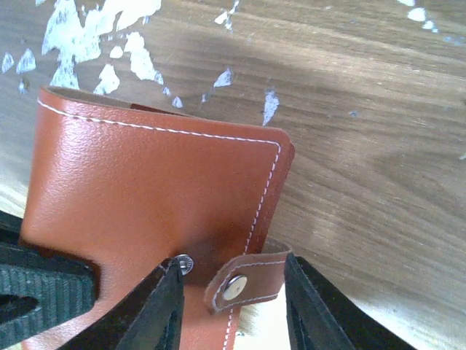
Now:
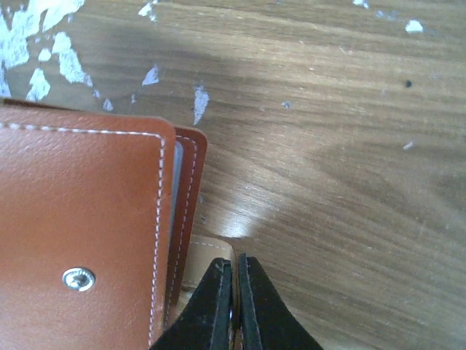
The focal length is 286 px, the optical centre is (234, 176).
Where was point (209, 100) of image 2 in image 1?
[279, 104]
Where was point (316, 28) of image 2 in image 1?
[386, 48]
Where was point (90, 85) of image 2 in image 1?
[161, 83]
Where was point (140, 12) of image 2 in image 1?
[216, 20]
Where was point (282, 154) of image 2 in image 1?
[346, 157]
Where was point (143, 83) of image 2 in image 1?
[215, 85]
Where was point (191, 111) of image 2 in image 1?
[260, 113]
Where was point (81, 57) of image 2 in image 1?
[154, 57]
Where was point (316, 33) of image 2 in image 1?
[386, 51]
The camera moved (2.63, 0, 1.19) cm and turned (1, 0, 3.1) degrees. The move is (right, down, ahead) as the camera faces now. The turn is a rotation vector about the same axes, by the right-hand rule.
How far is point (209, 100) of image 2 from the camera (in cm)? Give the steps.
Same point in image 1: (279, 104)
Lens distortion: small
With the camera's turn undone = (279, 104) rotated by (-1, 0, -3.1) degrees = (275, 107)
Parallax in x = 275 - 209 = 66 px
Pixels from centre = 275 - 234 = 41 px
Depth = (focal length × move right - pixels from centre × move ahead) / parallax = (286 × 2.63 - 41 × 1.19) / 66 = (752.18 - 48.79) / 66 = 703.39 / 66 = 10.7 cm
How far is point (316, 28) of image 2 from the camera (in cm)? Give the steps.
Same point in image 1: (386, 48)
Lens distortion: small
With the camera's turn undone = (386, 48) rotated by (-1, 0, -3.1) degrees = (378, 46)
Parallax in x = 378 - 316 = 62 px
Pixels from centre = 378 - 234 = 144 px
Depth = (focal length × move right - pixels from centre × move ahead) / parallax = (286 × 2.63 - 144 × 1.19) / 62 = (752.18 - 171.36) / 62 = 580.82 / 62 = 9.4 cm
